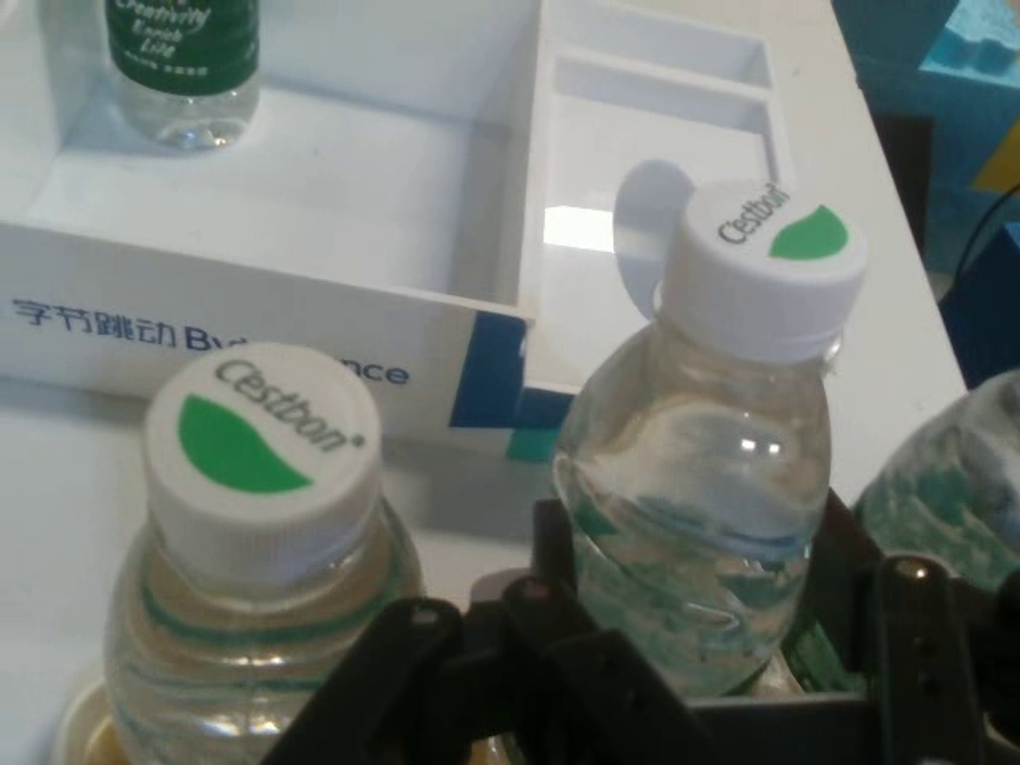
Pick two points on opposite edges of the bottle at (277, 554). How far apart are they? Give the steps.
Actual size ≈ 4.6 cm
Opposite edges: (129, 554), (415, 554)
Apparent size = 415 - 129 = 286 px
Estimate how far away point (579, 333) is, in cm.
31.4
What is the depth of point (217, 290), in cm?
30.2
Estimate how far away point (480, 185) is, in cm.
45.5
